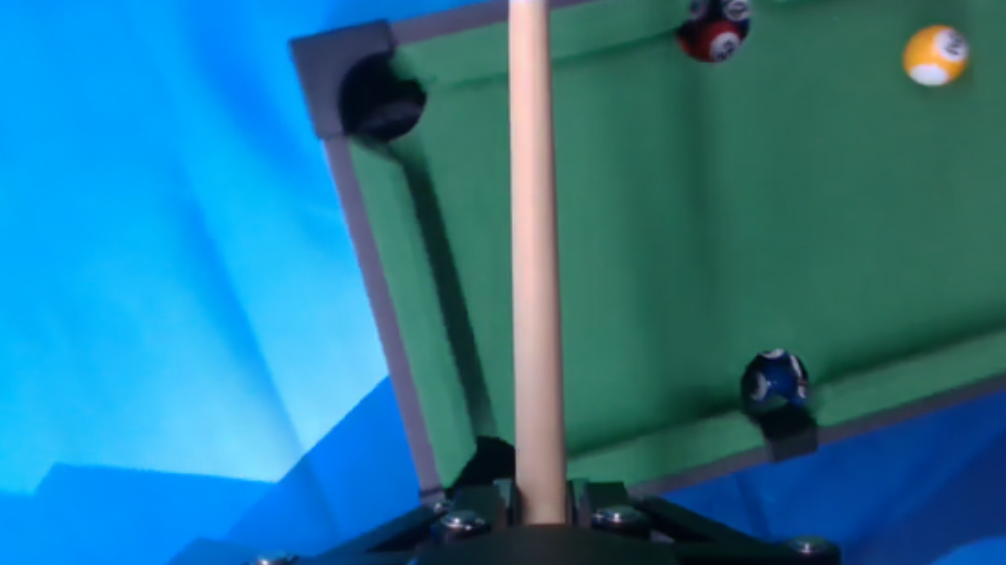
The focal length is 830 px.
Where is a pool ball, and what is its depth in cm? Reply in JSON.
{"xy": [937, 54], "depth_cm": 35.7}
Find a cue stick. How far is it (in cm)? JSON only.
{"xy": [540, 433], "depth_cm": 16.6}
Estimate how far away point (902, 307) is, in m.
0.405
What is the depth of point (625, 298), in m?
0.382
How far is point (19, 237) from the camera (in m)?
0.384
